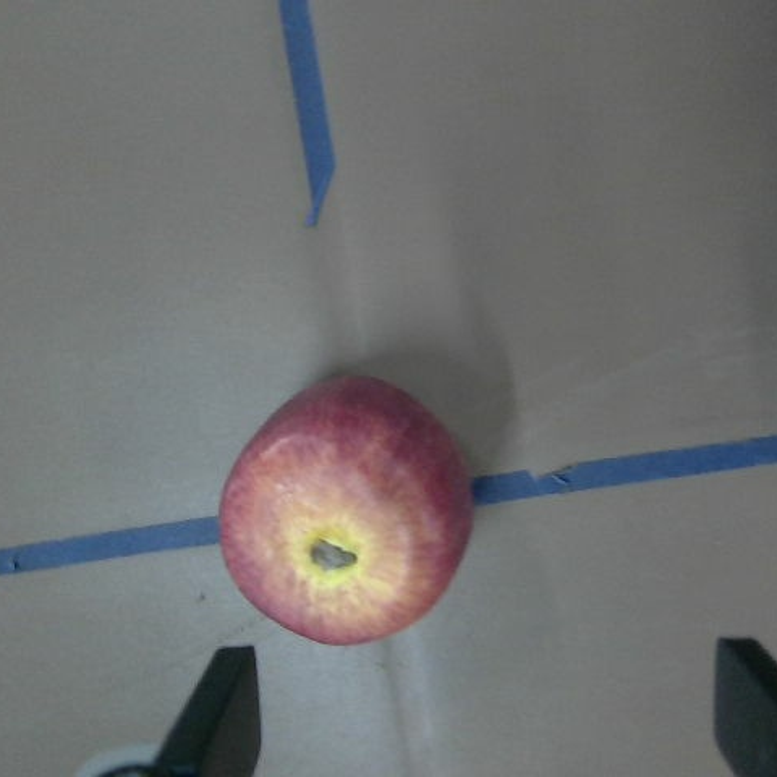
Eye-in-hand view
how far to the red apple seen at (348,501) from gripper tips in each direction 3.2 cm left, then 2.4 cm up, then 4.1 cm forward
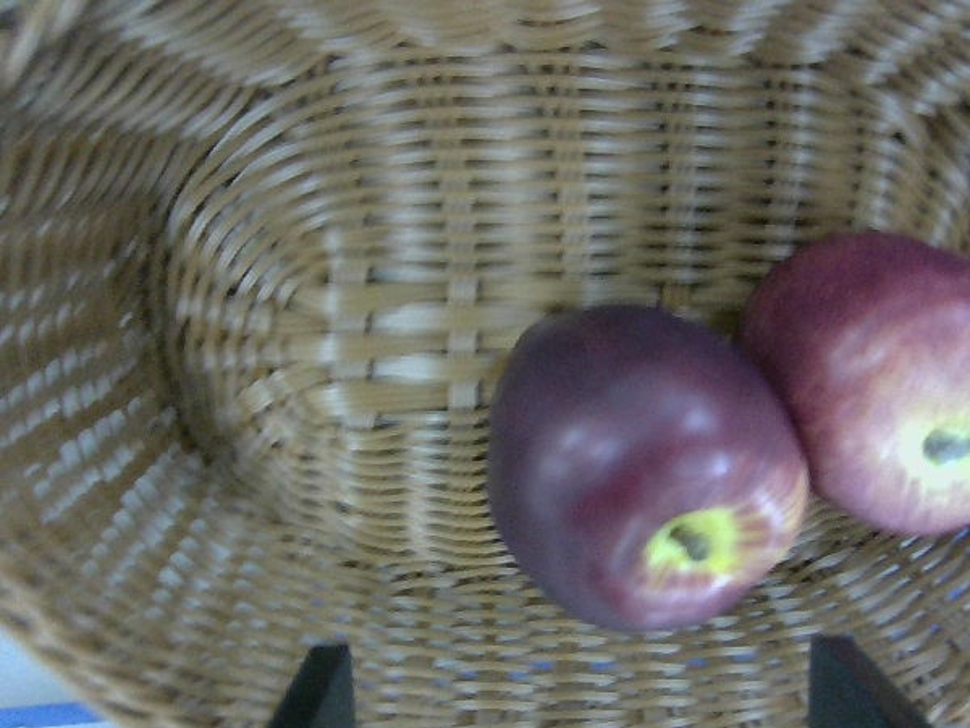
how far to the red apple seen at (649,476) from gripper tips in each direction 1.6 cm right, then 3.9 cm up, then 0.5 cm forward
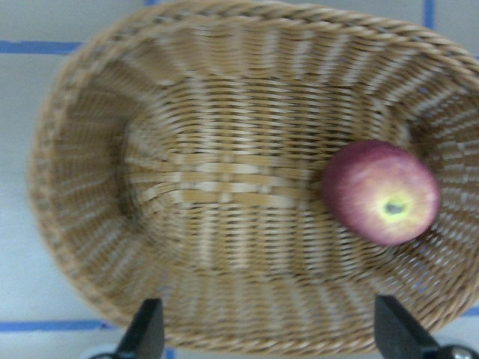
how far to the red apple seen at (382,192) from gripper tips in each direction 8.3 cm right, then 4.0 cm up, then 8.1 cm forward
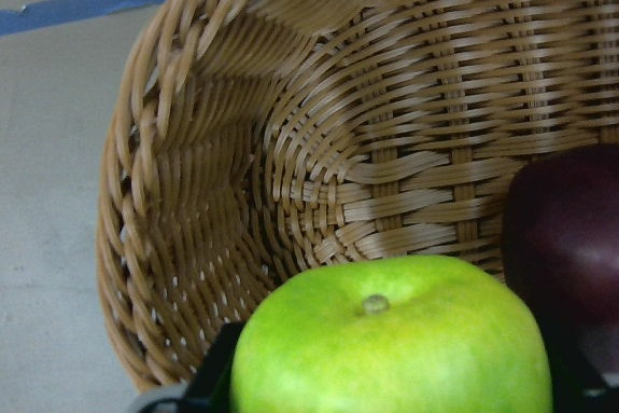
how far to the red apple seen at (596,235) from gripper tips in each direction 6.4 cm right, then 3.4 cm up, then 0.5 cm back
